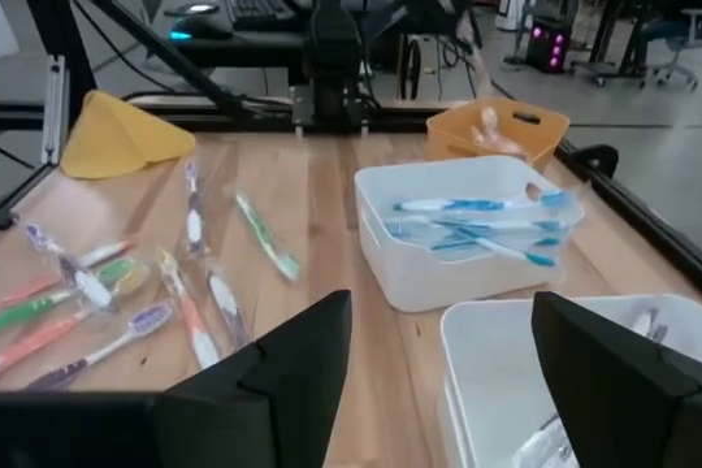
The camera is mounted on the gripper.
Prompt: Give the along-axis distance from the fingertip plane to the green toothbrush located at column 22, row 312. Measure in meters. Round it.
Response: 0.20

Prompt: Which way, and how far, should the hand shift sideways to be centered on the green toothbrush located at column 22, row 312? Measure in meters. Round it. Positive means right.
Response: -0.32

